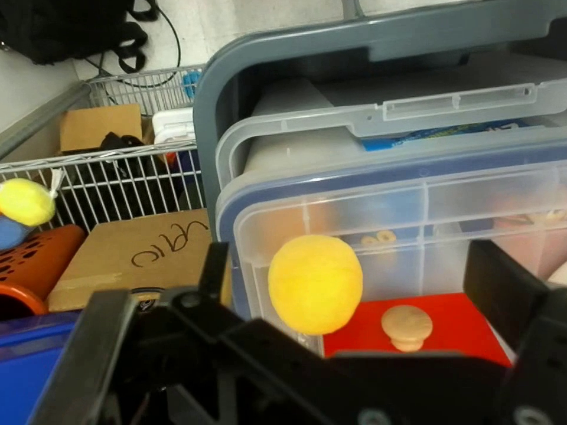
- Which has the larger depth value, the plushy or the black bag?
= black bag
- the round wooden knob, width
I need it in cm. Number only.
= 3.5
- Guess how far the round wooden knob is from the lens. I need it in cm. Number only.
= 29.9
